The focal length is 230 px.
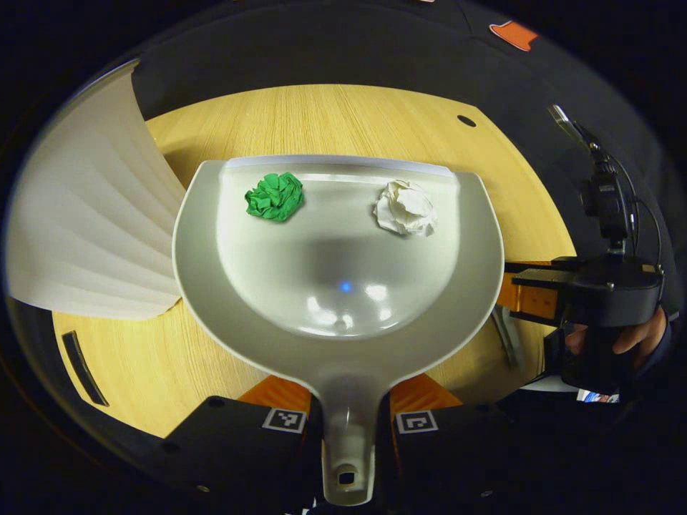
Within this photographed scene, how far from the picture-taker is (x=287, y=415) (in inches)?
2.55

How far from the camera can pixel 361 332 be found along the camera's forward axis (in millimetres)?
141

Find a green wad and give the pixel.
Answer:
(276, 195)

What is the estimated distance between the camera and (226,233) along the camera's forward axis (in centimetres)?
15.4

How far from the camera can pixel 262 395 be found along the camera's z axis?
0.268 feet

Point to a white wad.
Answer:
[405, 207]

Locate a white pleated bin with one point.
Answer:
(86,214)

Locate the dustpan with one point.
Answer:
(340, 286)

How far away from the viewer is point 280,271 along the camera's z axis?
152mm

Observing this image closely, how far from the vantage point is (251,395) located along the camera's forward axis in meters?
0.08

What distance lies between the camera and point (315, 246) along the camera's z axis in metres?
0.16
